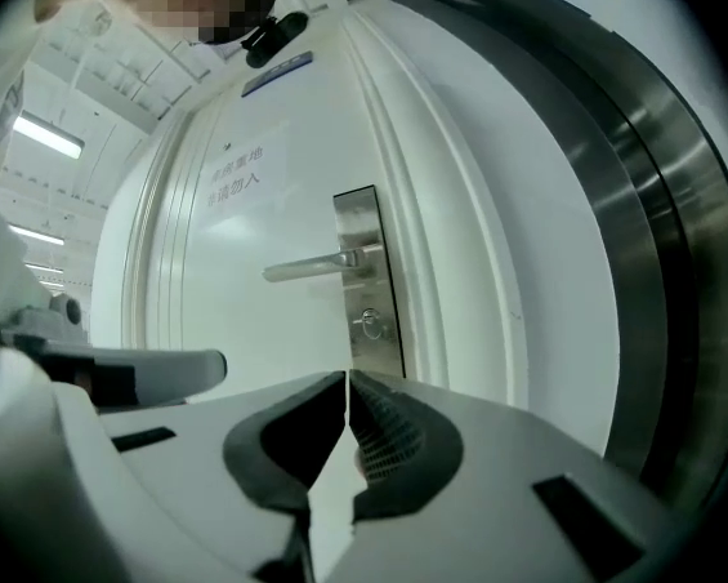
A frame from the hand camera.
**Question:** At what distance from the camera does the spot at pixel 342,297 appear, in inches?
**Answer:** Roughly 10.8 in.

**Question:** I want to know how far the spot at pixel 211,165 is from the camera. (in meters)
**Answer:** Roughly 0.406 m.

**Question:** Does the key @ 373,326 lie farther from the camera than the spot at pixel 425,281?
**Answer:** Yes.

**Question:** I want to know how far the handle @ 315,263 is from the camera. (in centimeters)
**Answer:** Roughly 21.9 cm.

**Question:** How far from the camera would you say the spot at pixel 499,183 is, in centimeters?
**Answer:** Roughly 21.0 cm.

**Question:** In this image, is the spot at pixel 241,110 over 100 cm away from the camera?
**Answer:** No.

